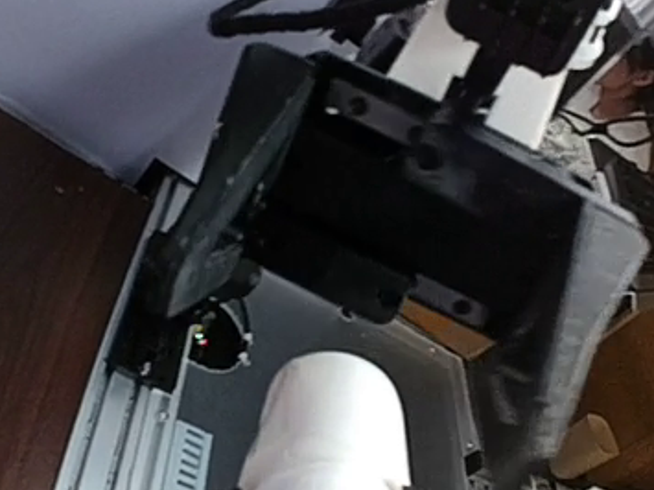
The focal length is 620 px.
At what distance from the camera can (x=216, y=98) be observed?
0.718 metres

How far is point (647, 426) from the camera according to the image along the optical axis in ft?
7.927

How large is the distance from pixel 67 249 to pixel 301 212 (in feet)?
1.546

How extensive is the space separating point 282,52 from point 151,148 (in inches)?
25.15

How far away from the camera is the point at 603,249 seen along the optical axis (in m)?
0.148

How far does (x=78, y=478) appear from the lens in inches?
17.76

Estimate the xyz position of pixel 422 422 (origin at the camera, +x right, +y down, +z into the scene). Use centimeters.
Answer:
(12.7, 23.6, 79.4)

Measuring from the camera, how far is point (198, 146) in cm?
76.0

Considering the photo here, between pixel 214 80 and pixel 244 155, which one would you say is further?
pixel 214 80

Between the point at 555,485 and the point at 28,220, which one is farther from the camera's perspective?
the point at 555,485

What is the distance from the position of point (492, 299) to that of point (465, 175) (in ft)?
0.151

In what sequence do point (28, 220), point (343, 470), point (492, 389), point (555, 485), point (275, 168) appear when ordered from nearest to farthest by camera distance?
point (343, 470), point (492, 389), point (275, 168), point (28, 220), point (555, 485)

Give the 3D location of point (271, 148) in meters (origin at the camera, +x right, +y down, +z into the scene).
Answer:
(-0.014, -0.024, 0.153)

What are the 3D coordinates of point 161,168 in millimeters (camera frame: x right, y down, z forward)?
(-213, -97, 773)

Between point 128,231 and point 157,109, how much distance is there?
0.161 metres

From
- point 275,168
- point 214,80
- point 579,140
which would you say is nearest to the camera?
point 275,168

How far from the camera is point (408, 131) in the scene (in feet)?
0.587

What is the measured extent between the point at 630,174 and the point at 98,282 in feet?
1.985

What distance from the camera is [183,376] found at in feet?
1.941

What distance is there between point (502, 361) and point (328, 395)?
76 millimetres

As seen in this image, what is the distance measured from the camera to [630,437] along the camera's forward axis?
2.456m

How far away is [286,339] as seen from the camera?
72.9cm

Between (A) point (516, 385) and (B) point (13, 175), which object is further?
(B) point (13, 175)
